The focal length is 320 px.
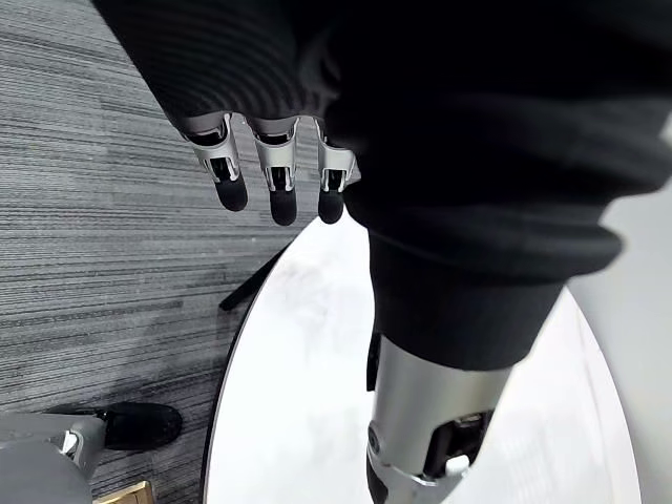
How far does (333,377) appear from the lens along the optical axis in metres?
0.283

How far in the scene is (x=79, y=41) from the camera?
64.0cm

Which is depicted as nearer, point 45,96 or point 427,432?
point 427,432

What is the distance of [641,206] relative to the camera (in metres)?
0.597

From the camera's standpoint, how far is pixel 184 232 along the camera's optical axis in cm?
63.6

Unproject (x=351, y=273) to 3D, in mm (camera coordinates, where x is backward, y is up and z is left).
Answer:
(-327, -12, -8)

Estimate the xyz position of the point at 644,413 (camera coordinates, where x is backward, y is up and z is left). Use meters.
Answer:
(-0.616, -0.296, -0.590)

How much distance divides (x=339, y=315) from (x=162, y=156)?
577 mm

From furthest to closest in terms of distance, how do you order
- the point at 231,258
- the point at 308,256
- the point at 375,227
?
the point at 231,258 > the point at 308,256 > the point at 375,227

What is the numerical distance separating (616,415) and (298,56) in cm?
79.0

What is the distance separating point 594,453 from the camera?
0.492 metres

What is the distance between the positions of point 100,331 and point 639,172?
2.184ft

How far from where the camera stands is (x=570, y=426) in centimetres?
47.5

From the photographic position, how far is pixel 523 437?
40.8 centimetres

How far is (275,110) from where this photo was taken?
8.6 centimetres

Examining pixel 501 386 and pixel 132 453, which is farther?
pixel 132 453

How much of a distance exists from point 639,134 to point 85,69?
2.909 feet

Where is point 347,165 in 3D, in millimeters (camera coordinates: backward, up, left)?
(-156, 48, -2)

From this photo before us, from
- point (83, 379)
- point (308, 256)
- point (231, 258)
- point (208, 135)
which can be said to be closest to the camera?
point (208, 135)

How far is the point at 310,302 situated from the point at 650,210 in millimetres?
683

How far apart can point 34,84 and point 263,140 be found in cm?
72.7

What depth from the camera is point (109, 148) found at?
611 millimetres

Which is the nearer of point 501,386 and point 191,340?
point 501,386
